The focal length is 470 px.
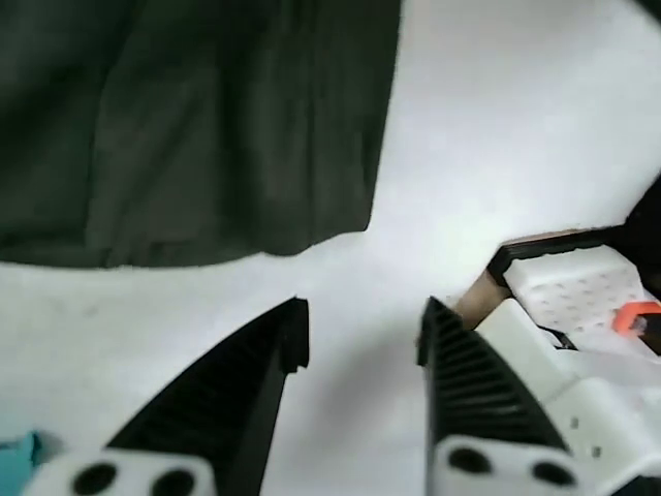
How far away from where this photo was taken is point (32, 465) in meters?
0.202

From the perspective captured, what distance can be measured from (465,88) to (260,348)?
0.119 m

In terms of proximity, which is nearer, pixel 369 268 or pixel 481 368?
pixel 481 368

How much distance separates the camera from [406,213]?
19.3cm

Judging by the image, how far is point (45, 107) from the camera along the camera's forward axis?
5.35 inches

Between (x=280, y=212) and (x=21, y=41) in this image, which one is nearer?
(x=21, y=41)

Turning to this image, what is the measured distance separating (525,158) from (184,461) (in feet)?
0.551

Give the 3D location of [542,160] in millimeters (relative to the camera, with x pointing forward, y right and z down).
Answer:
(190, 86, -35)

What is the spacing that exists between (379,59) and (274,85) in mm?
35

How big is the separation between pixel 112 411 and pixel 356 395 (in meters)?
0.121

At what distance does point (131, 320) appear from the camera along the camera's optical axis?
19.9 cm

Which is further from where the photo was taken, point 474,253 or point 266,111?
point 474,253

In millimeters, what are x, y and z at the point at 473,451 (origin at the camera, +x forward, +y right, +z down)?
(76, 23, 33)

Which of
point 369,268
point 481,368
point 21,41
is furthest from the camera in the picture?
point 369,268

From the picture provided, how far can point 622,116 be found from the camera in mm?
185

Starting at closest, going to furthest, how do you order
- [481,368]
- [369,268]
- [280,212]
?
[481,368]
[280,212]
[369,268]

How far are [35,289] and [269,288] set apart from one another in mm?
91

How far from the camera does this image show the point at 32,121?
0.136m

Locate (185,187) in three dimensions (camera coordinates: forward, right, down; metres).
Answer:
(0.156, -0.048, -0.020)

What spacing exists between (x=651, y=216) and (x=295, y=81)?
17.2cm

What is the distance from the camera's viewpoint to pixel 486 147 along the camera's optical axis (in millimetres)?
182

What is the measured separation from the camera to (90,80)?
13.6 cm

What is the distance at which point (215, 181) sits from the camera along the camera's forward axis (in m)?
0.158
